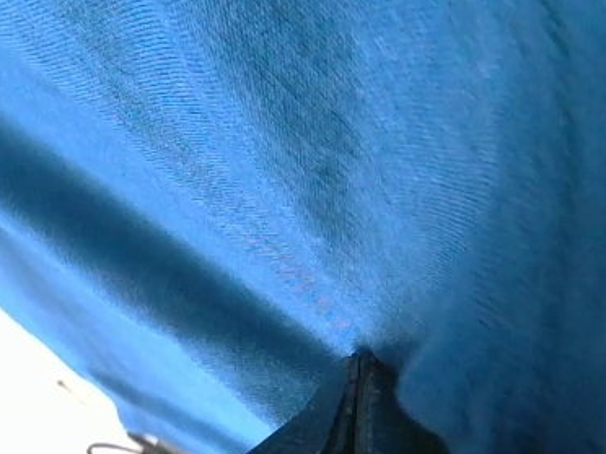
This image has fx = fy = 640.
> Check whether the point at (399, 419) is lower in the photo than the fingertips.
yes
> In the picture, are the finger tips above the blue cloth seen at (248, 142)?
no
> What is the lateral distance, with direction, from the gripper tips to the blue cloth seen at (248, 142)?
16mm left
